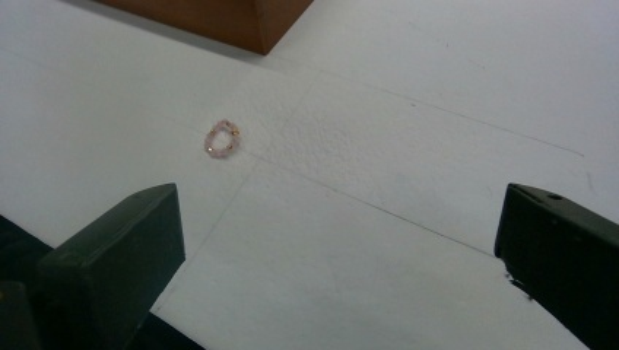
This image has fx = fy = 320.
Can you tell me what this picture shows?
A gripper's two dark fingers are held over a white surface with thin lines on it, where a small pinkish beaded ring lies near the corner of a brown object.
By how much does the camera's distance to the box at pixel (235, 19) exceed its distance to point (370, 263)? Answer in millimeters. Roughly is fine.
Roughly 68 mm farther from the camera.
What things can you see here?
A small pinkish beaded ring, the corner of a brown block-like object, two dark gripper fingers and a white surface.
